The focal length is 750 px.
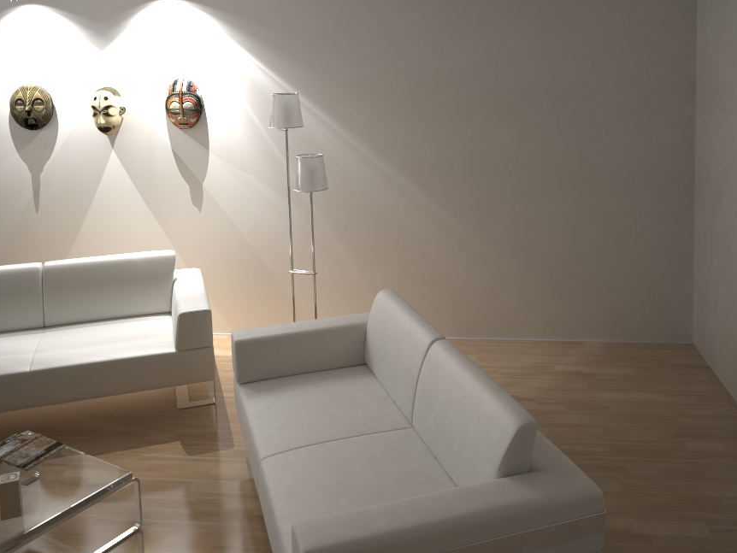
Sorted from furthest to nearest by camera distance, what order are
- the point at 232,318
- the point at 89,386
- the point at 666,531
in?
1. the point at 232,318
2. the point at 89,386
3. the point at 666,531

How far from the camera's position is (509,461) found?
239 cm

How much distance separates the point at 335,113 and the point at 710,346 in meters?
2.67

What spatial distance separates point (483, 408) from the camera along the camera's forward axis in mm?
2543

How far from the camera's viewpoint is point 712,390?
4208 mm

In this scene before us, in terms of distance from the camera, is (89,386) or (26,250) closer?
(89,386)

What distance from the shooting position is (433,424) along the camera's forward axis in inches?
113

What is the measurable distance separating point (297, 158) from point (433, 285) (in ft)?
4.38

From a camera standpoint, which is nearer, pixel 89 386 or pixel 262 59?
pixel 89 386

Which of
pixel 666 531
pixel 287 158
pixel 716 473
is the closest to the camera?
pixel 666 531

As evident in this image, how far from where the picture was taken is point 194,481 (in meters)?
3.57

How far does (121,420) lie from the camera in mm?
4161

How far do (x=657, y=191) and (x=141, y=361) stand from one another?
3169mm

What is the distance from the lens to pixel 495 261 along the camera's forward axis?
4899 millimetres

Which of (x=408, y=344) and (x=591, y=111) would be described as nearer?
(x=408, y=344)

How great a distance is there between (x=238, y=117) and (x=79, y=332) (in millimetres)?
1643

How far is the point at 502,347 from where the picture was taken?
16.1 ft

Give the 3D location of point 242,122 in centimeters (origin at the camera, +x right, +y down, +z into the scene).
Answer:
(-84, -101, 490)

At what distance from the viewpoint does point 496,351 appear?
15.9 feet

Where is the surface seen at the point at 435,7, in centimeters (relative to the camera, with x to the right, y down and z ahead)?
(42, -168, 449)

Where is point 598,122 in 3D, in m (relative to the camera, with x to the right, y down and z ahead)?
(1.44, -0.95, 4.55)

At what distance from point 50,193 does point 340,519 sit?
3.91 m

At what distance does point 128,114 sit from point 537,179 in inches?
108
